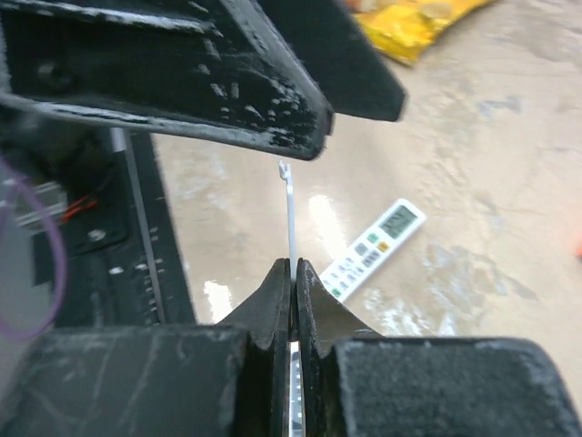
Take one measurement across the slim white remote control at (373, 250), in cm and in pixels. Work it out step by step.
Actual span ~ 3.6 cm
Opposite edges: (360, 236), (384, 261)
Apparent span = sqrt((384 - 360)**2 + (261 - 236)**2) = 35 px
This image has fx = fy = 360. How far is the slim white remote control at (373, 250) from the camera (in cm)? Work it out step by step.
Depth = focal length * actual span / apparent span = 360 * 3.6 / 35 = 37.0 cm
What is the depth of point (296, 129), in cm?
8.0
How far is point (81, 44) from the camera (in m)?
0.09
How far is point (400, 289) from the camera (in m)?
0.38
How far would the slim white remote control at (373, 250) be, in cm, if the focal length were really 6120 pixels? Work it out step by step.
Depth = focal length * actual span / apparent span = 6120 * 3.6 / 35 = 629.5 cm
